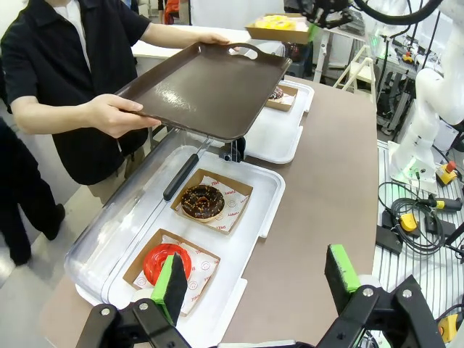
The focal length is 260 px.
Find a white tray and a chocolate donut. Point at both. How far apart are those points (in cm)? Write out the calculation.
White tray: at (204, 328), depth ≈ 40.5 cm
Chocolate donut: at (201, 202), depth ≈ 56.0 cm
Offset across the image ≈ 20.9 cm
Depth offset = 56.0 - 40.5 = 15.5 cm
Straight-line distance = √(offset across the image² + depth offset²) = √(20.9² + 15.5²) = 26.0 cm
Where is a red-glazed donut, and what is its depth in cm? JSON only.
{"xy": [154, 261], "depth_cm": 46.2}
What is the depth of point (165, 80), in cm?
58.3
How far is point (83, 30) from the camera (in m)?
0.516
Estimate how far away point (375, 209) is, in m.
0.596
